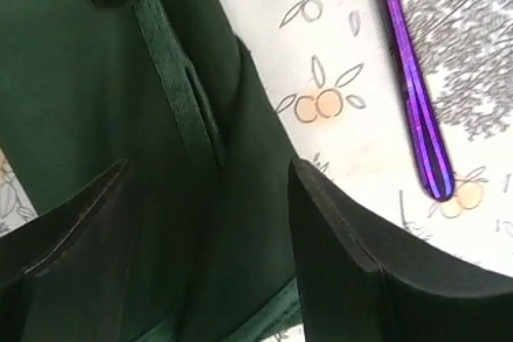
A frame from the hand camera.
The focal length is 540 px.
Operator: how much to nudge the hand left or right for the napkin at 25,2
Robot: 56 millimetres to the left
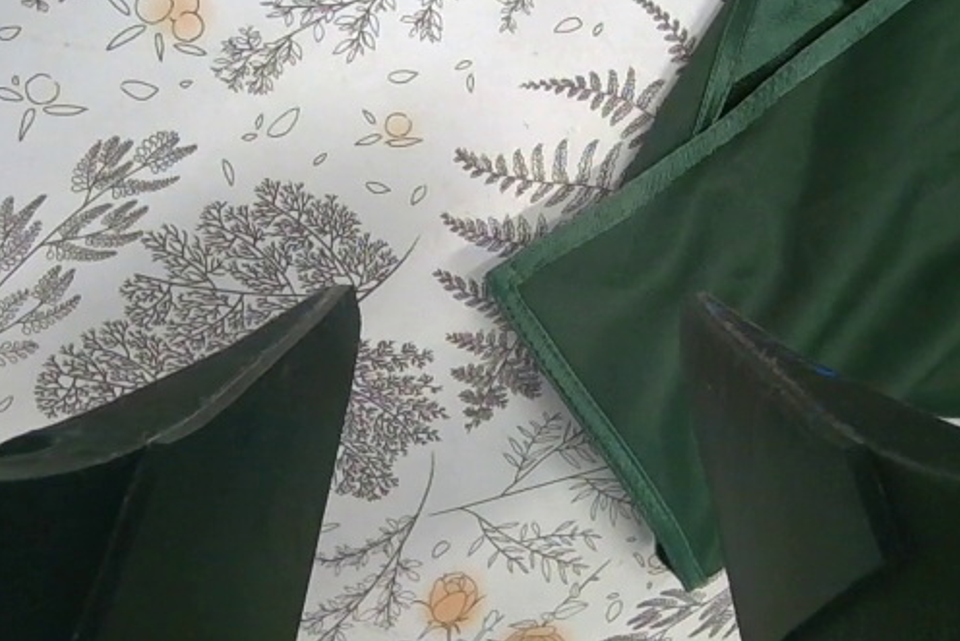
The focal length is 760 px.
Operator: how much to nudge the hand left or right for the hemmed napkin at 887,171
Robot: 114 millimetres to the right
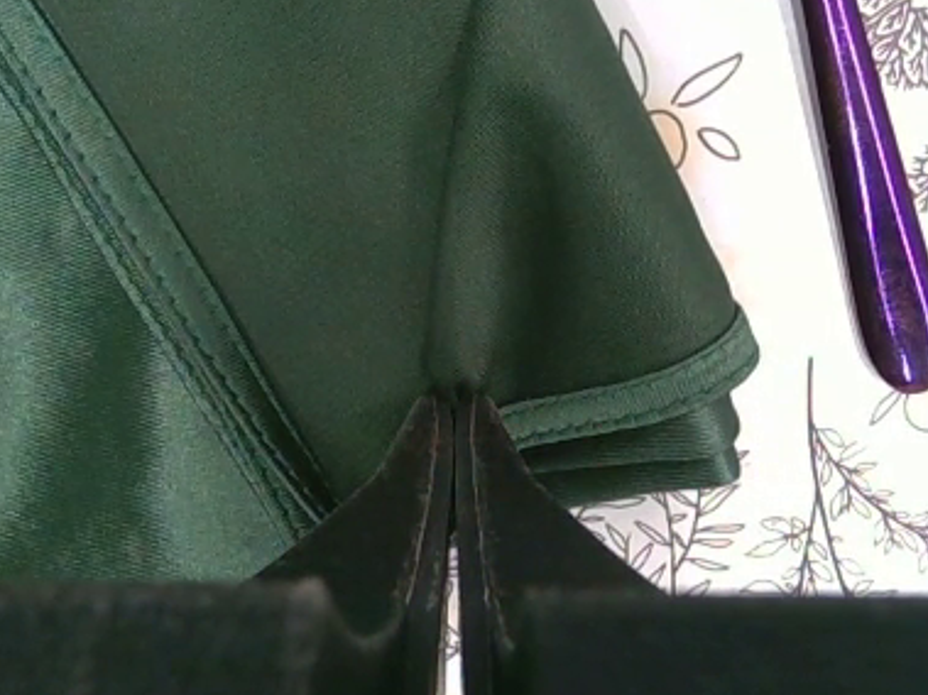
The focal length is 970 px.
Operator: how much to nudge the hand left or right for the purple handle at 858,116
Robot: 55 millimetres to the right
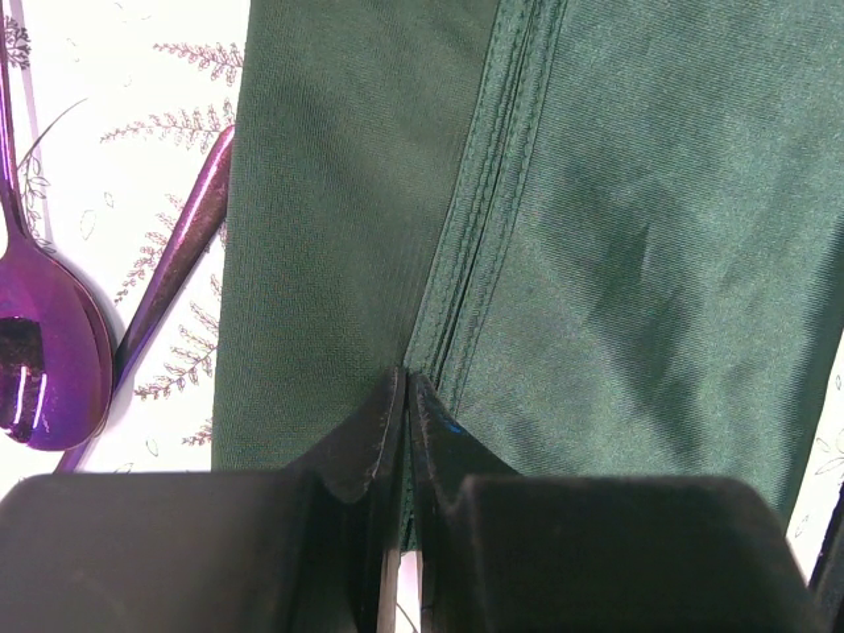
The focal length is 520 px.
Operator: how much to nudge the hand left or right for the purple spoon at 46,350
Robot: 93 millimetres to the left
